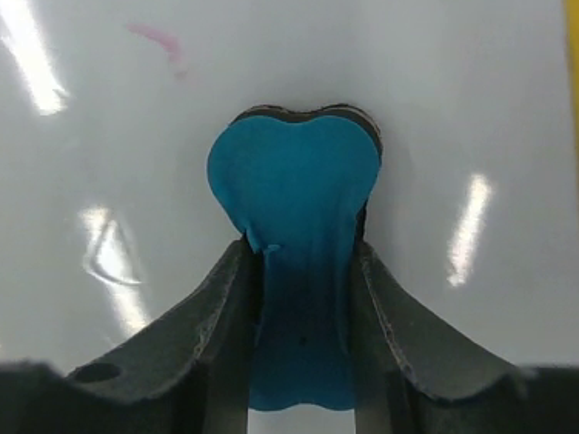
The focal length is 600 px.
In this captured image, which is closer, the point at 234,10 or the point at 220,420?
the point at 220,420

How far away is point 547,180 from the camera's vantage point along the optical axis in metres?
0.16

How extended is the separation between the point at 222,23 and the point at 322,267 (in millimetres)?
61

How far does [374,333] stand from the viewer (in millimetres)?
93

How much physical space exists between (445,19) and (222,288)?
0.288ft

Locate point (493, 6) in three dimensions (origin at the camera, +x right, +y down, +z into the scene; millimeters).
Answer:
(52, -53, 147)

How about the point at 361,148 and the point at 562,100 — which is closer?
the point at 361,148

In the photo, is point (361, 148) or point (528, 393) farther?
point (361, 148)

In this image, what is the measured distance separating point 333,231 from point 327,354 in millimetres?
30

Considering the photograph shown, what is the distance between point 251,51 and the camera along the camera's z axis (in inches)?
5.56

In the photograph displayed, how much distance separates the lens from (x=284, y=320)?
135 mm

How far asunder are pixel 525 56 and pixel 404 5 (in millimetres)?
36

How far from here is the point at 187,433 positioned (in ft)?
0.22

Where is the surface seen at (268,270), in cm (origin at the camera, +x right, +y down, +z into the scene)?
(-0.4, 1.1, 13.1)

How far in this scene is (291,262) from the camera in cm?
13.0

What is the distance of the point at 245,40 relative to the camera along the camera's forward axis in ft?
0.46

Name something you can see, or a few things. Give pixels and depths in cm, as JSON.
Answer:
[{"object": "blue eraser", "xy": [293, 179], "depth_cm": 12.5}]

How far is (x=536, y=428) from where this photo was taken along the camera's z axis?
0.114ft
